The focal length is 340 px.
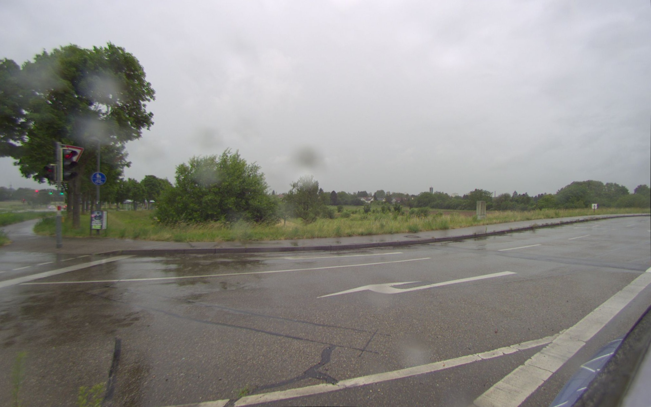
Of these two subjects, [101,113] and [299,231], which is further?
[101,113]

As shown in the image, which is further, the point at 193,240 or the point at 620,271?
the point at 193,240

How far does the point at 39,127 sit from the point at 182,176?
8.36 meters

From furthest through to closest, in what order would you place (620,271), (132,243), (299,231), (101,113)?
(101,113) > (299,231) > (132,243) > (620,271)

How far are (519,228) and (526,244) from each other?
292 inches

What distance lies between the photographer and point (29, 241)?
1382cm

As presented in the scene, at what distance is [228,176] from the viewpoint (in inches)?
887

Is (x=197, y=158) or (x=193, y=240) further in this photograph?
(x=197, y=158)

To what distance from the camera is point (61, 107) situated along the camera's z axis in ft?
54.5

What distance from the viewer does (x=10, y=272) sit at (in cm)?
785

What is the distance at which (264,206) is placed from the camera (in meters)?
22.9

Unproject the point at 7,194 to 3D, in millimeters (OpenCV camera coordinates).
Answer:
(-1687, -29, 1808)

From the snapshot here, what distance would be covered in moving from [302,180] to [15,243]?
123 feet

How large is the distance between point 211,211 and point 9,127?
1041cm

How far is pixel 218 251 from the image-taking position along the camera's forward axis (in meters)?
11.3

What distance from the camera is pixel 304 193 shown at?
48692 mm

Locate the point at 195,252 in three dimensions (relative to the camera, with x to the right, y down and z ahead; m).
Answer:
(-4.15, 1.69, 11.13)

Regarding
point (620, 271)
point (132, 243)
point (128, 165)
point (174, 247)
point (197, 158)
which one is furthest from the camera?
point (197, 158)

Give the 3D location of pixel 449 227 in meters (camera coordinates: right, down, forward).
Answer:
(6.84, 1.41, 17.98)

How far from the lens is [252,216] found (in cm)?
2190

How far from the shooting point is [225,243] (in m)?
12.4

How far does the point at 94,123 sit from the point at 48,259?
950 centimetres

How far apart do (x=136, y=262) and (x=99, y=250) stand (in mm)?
3615
